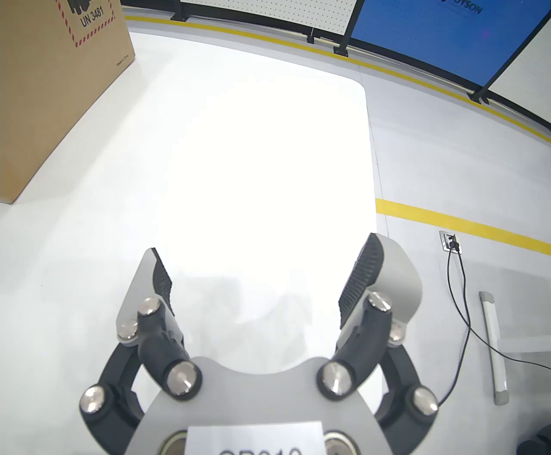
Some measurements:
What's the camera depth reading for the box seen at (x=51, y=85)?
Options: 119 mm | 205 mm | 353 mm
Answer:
205 mm
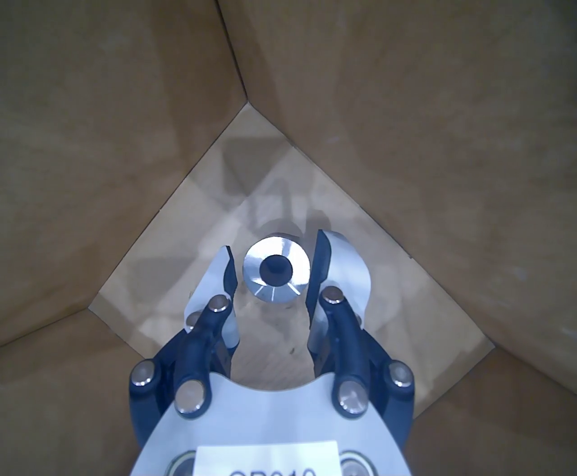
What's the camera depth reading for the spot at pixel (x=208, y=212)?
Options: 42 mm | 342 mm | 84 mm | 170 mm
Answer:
170 mm
